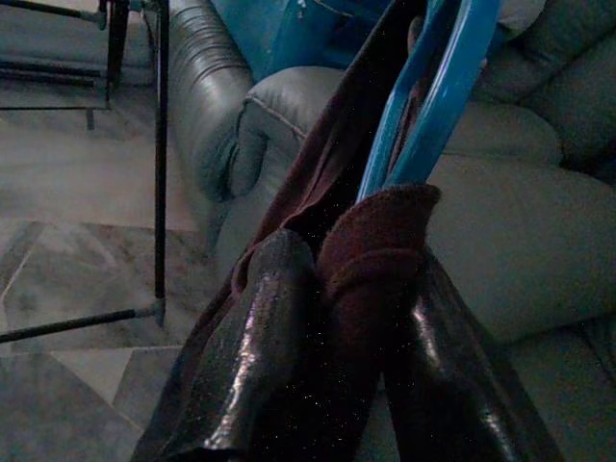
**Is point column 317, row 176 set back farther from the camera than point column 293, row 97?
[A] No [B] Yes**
[A]

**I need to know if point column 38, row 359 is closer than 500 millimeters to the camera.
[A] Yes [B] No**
[B]

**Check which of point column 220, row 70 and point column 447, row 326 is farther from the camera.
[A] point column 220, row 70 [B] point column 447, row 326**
[A]

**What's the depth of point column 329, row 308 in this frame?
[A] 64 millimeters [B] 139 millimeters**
[A]

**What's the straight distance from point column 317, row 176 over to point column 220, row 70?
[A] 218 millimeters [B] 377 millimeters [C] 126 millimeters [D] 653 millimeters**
[D]

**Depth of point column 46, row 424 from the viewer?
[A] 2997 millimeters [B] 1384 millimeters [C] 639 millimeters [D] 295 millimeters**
[C]

